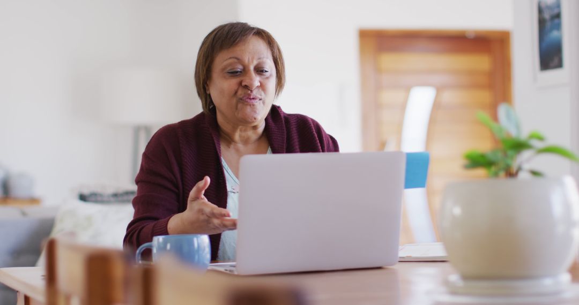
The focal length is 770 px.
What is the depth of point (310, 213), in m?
1.300
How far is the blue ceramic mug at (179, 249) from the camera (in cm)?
134.9
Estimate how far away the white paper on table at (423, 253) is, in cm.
164.6
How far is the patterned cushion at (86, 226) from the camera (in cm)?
307.2
